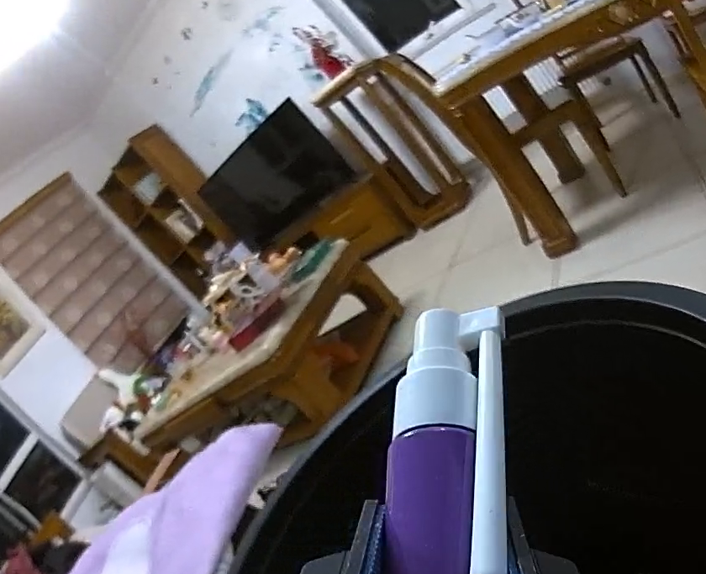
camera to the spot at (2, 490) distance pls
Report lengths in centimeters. 315
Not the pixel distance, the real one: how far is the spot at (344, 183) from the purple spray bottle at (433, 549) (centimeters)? 377
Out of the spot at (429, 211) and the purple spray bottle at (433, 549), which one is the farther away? spot at (429, 211)
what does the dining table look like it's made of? brown wood
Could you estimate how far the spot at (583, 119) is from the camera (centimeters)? 200
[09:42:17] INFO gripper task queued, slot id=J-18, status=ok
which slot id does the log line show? J-18
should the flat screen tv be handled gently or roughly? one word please gently
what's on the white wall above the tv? painted blue and red decorations
